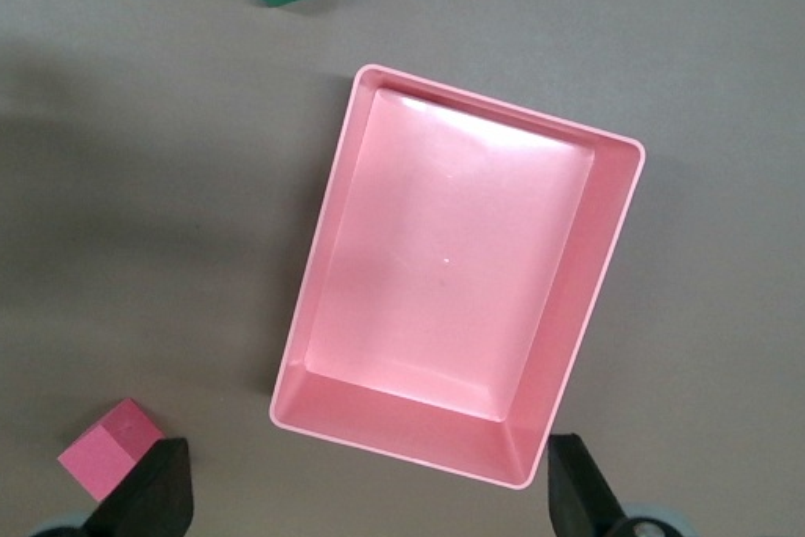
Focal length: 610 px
The pink bin at x=612, y=230 sits 0.383 metres from the gripper's fingertips.
